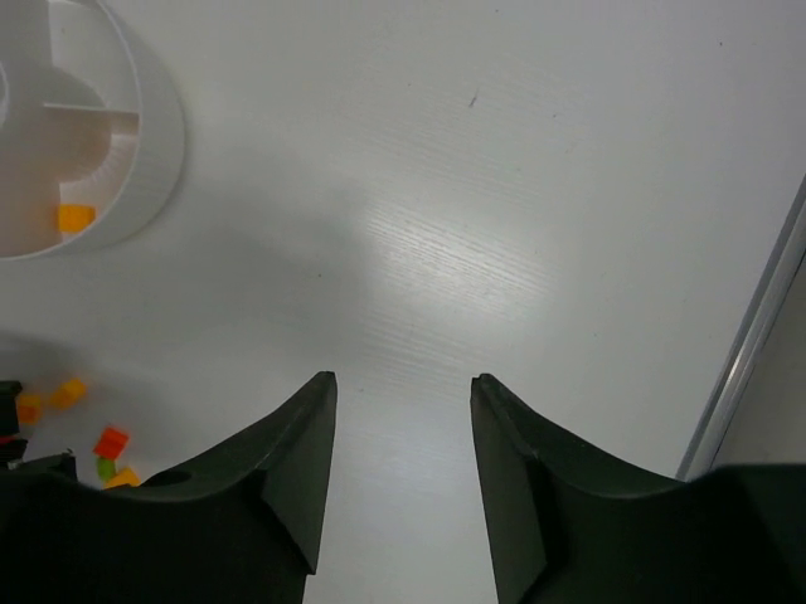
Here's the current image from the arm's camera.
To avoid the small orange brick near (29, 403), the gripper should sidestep right.
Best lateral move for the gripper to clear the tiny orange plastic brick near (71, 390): right.
